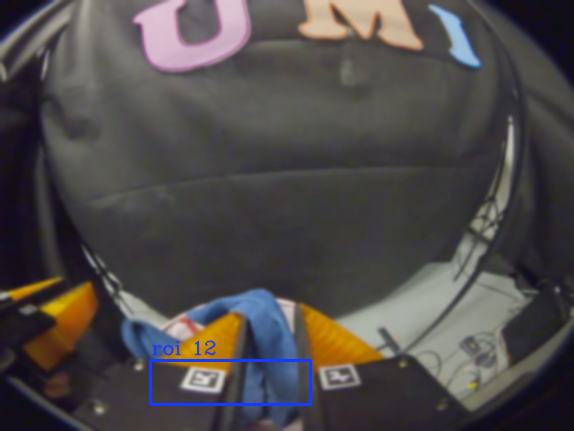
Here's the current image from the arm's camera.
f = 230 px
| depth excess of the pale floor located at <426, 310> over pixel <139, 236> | 34.8 centimeters |
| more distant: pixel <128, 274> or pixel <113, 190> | pixel <128, 274> |
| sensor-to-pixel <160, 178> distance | 44.5 centimeters |
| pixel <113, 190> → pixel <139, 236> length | 15.3 centimeters |
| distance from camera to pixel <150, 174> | 44.0 centimeters |
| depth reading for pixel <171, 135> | 41.0 centimeters |
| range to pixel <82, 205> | 41.0 centimeters |
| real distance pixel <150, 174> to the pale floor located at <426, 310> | 121.7 centimeters |
